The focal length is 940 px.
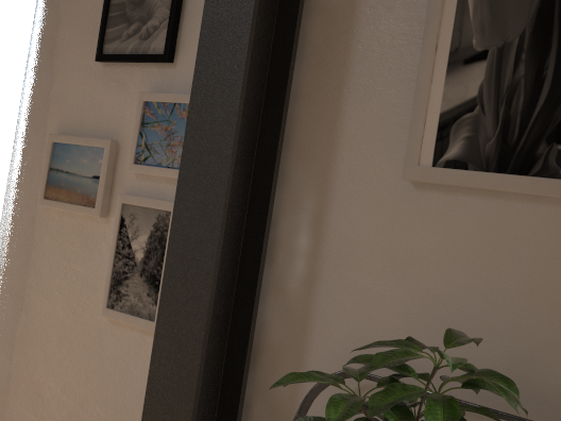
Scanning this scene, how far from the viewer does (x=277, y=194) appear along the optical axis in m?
1.86

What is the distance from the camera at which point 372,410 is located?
1222 millimetres

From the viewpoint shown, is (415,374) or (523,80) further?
(523,80)

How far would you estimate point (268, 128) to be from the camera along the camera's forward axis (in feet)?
5.99

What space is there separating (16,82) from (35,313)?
609 millimetres

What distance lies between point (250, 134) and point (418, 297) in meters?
0.46

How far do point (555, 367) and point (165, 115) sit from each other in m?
1.00

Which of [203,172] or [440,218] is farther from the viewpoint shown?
[203,172]

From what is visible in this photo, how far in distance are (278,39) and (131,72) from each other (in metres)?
0.49

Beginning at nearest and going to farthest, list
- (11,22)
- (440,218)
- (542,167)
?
(542,167) → (440,218) → (11,22)

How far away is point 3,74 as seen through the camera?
243 centimetres

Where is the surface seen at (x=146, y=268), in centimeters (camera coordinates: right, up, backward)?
(-30, -13, -205)

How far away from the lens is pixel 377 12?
1745mm

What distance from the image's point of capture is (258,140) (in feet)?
6.03

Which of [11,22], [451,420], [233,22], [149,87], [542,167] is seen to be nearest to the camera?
[451,420]

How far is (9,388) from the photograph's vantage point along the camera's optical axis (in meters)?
2.36

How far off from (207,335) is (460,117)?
0.59 meters

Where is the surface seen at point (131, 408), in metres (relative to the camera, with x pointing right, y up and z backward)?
(-0.33, -0.44, -2.07)

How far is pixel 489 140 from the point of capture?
1555mm

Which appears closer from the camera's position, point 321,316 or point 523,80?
point 523,80

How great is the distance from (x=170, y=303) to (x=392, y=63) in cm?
61

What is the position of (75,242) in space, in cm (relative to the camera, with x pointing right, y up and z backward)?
(-49, -8, -225)

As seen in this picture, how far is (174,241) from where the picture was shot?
178 cm
